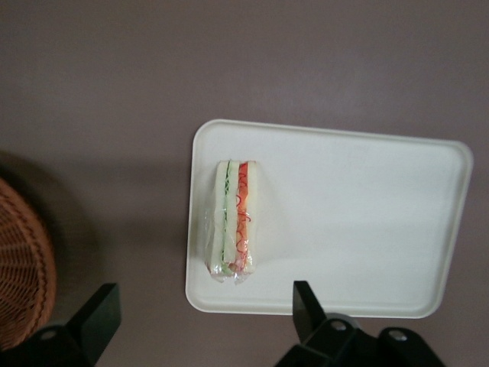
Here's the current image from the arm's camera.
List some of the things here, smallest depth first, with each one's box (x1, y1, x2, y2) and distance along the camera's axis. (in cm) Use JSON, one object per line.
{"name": "wrapped sandwich", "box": [206, 161, 257, 281], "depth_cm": 32.1}
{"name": "brown wicker basket", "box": [0, 178, 57, 350], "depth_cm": 38.7}
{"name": "white tray", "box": [186, 120, 472, 318], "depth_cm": 41.3}

